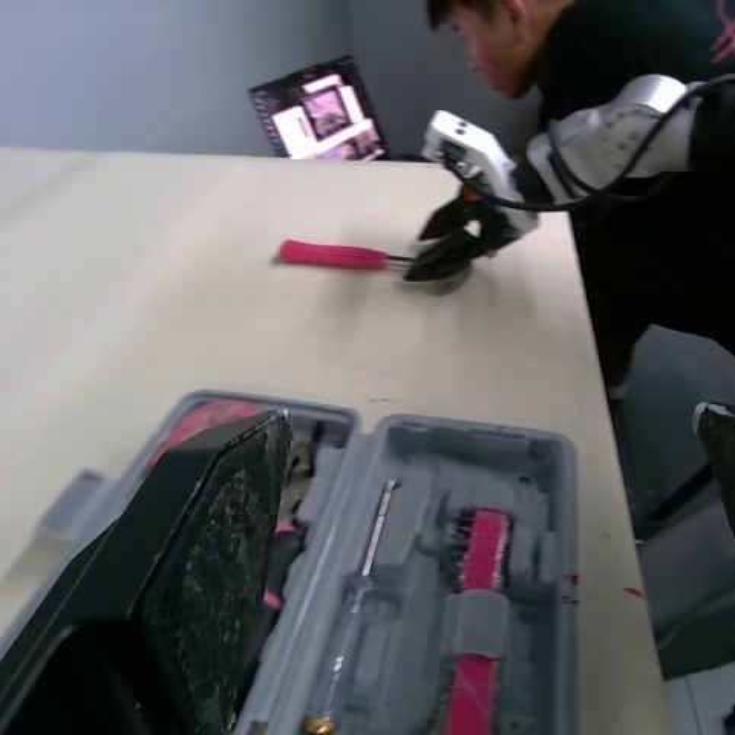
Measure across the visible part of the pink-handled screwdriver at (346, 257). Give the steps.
True size ≈ 11.5 cm
Edge pixels: (281, 250), (407, 264)
Apparent size = √((407 − 281)² + (264 − 250)²) = 127 px
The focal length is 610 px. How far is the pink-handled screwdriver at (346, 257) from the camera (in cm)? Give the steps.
Depth = focal length × true size ÷ apparent size = 610 × 11.5 ÷ 127 = 55.2 cm
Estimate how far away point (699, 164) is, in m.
0.401
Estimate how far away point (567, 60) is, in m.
0.816
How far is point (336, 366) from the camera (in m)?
0.425
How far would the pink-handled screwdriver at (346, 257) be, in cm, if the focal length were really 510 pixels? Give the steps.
Depth = focal length × true size ÷ apparent size = 510 × 11.5 ÷ 127 = 46.2 cm
